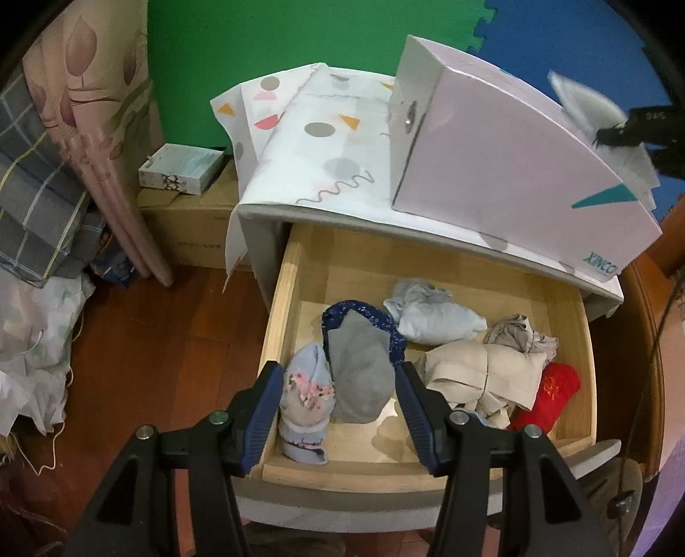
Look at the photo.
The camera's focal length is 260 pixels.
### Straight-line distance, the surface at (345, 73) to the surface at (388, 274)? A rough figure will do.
About 36 centimeters apart.

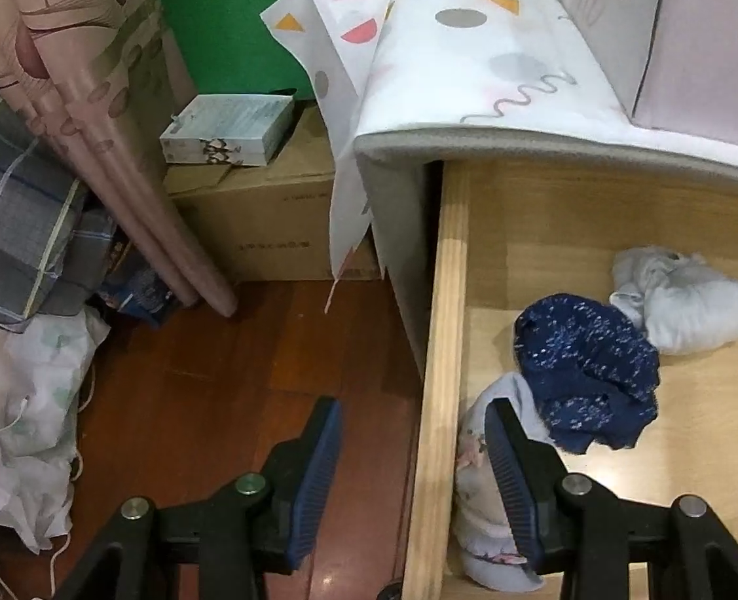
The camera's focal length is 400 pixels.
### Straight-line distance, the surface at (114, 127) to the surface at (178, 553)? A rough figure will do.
About 40 centimeters apart.

